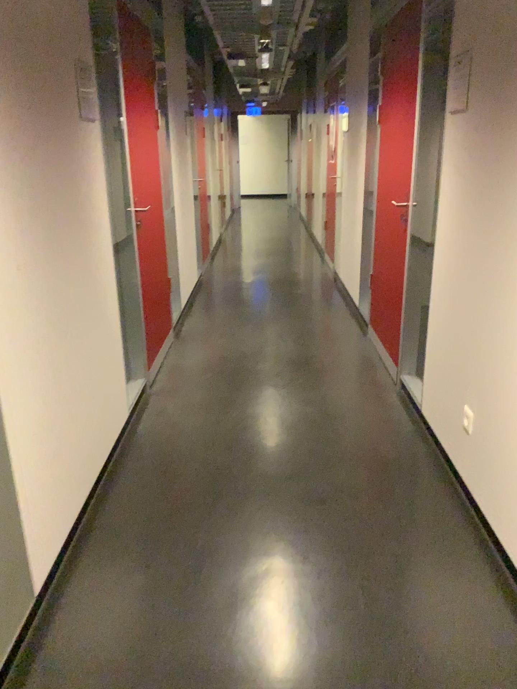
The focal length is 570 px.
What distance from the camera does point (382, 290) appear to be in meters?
3.72

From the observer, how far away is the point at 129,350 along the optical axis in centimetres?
309

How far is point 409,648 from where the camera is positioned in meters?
1.64

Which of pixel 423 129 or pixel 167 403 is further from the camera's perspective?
pixel 167 403

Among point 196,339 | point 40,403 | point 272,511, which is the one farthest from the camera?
point 196,339

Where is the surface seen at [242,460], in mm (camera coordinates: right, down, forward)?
(-70, 571, 2652)

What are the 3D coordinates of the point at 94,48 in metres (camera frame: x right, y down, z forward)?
(-0.69, -1.22, 2.42)

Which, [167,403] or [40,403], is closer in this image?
[40,403]

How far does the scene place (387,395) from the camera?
129 inches

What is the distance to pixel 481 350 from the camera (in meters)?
2.06

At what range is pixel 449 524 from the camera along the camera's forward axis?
7.12ft

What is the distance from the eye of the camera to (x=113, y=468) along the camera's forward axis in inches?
102

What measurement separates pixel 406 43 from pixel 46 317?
96.5 inches

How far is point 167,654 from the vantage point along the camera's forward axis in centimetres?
164

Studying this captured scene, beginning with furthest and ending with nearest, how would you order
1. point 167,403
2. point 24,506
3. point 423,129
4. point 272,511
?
point 167,403 > point 423,129 > point 272,511 > point 24,506

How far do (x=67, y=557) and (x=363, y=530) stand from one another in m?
1.08

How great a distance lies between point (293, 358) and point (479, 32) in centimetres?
232

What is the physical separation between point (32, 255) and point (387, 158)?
8.07ft

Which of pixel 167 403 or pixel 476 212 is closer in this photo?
pixel 476 212

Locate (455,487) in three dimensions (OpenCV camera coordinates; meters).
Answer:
(0.82, 0.62, 2.38)

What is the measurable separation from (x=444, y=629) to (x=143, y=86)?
315cm

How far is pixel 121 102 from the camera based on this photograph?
2.89 m

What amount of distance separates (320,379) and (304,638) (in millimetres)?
1977
